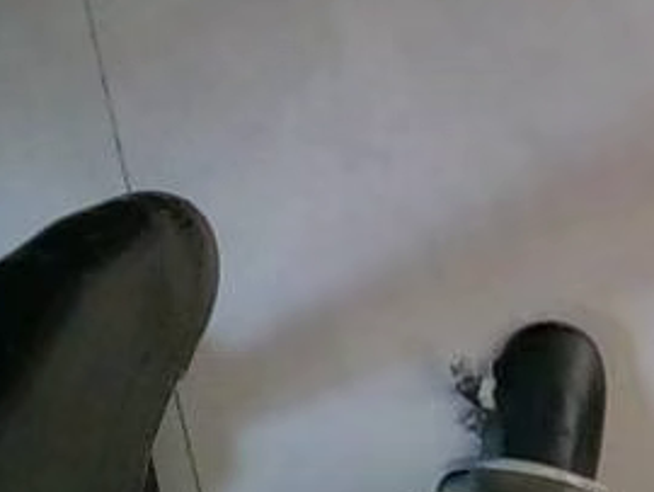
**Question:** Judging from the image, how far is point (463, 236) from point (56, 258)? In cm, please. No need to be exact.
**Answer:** 54

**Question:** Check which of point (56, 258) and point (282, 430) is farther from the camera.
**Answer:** point (282, 430)

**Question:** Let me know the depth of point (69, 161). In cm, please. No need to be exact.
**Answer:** 67

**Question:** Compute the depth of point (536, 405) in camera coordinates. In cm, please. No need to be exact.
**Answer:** 58

